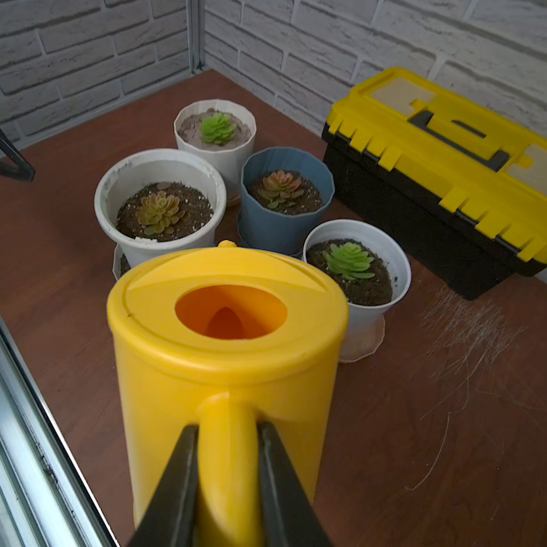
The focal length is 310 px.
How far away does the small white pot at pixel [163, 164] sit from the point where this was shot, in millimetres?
about 452 mm

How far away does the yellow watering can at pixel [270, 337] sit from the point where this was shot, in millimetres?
about 85 mm

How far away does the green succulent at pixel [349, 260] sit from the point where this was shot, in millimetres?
about 395 mm

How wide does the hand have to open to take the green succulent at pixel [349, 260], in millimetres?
about 60 mm

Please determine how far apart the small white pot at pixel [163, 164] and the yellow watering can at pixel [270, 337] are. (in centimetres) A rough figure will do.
about 41 cm

